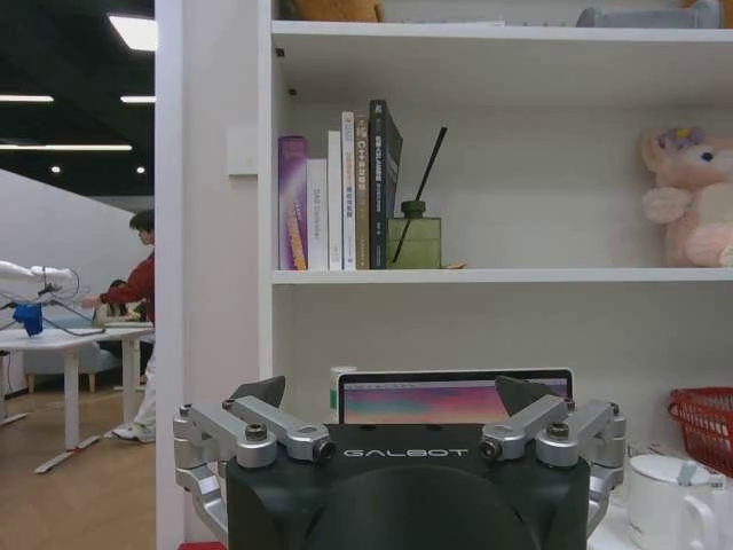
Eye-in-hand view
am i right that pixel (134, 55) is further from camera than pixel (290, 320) Yes
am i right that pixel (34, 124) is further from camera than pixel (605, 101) Yes
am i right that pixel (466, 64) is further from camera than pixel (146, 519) No
